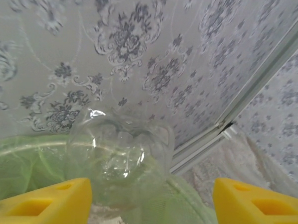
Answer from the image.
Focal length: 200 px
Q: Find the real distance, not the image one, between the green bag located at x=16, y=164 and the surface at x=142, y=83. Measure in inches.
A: 5.5 in.
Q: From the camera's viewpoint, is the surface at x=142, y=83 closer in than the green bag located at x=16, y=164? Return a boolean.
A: False
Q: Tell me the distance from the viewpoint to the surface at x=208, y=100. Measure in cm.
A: 41.6 cm.
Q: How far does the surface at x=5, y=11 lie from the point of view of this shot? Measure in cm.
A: 9.8 cm.
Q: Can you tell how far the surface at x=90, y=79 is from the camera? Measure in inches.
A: 6.6 in.
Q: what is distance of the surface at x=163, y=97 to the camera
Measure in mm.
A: 276 mm.
